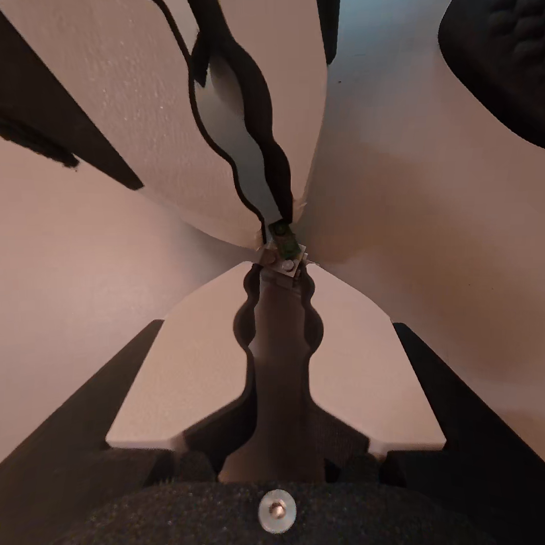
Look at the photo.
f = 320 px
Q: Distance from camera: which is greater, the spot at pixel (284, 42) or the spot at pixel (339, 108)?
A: The spot at pixel (339, 108).
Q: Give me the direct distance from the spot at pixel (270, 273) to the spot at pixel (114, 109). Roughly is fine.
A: About 3 inches.
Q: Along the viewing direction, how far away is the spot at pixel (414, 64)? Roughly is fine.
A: About 8 inches.
